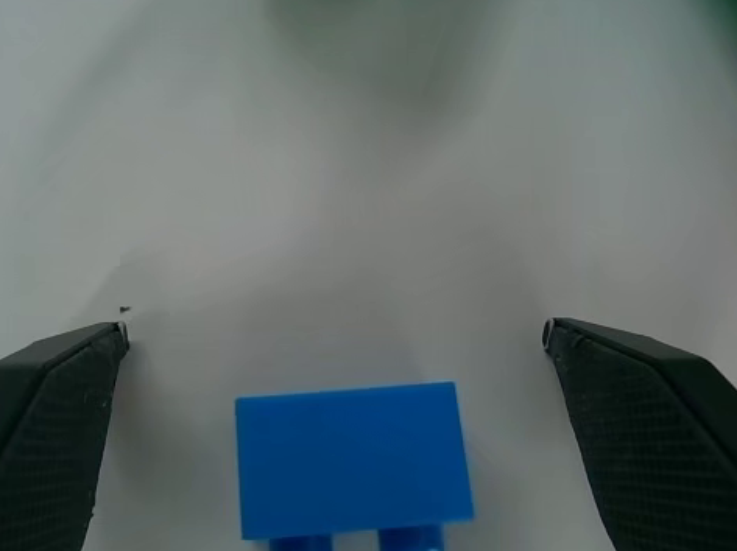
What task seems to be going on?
Picking up or placing a block
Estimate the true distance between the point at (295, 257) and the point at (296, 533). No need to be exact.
Looks like 5 cm.
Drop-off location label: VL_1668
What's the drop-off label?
The drop-off label is VL_1668.
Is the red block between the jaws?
The block is blue, not red.
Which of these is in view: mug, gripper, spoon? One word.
Gripper
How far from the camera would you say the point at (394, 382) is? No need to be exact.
10 cm, roughly.
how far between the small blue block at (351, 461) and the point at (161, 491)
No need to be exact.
About 3 cm.
